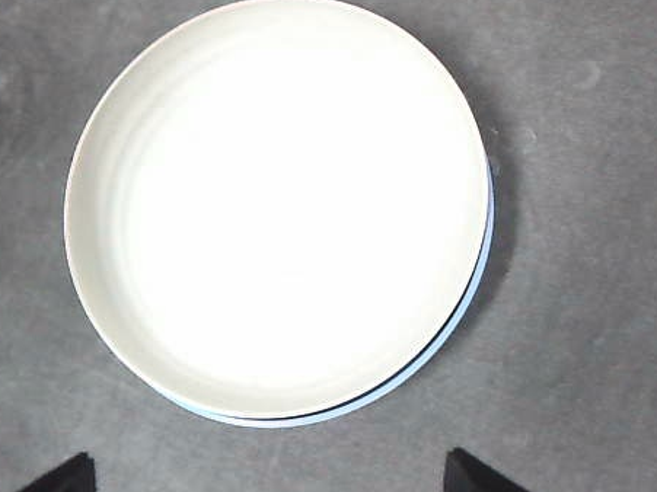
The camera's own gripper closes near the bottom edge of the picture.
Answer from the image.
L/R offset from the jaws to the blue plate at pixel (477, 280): Right 9.1 cm
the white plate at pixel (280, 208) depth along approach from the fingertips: 23.4 cm
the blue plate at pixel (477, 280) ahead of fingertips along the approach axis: 17.1 cm
